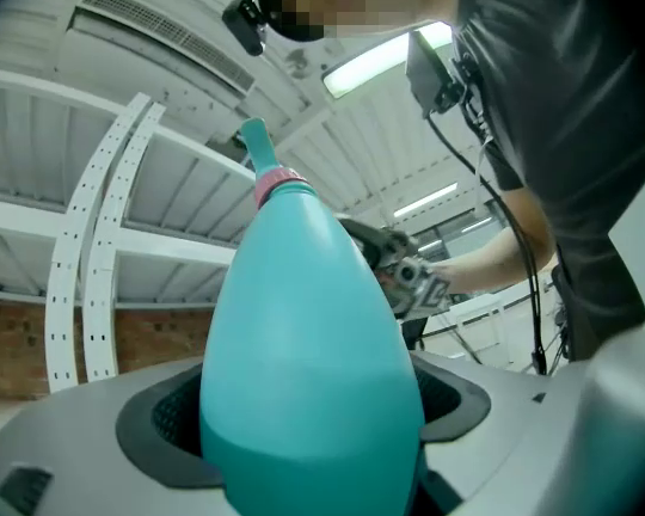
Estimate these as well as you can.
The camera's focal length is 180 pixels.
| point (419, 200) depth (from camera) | 115.8 inches |
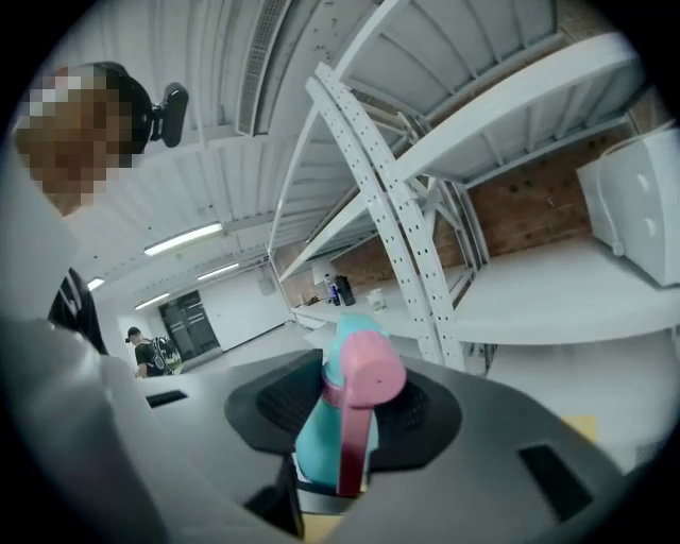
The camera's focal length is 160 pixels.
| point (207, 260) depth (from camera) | 145.6 inches |
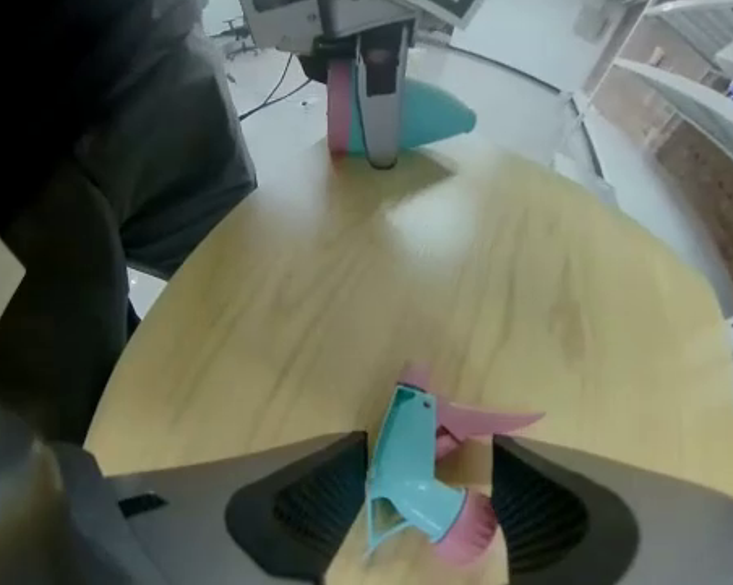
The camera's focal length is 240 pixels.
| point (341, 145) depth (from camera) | 8.8 inches |
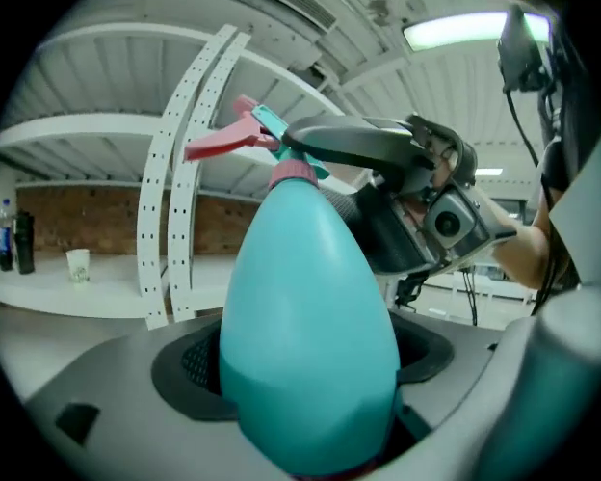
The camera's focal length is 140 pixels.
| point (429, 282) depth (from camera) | 118.3 inches |
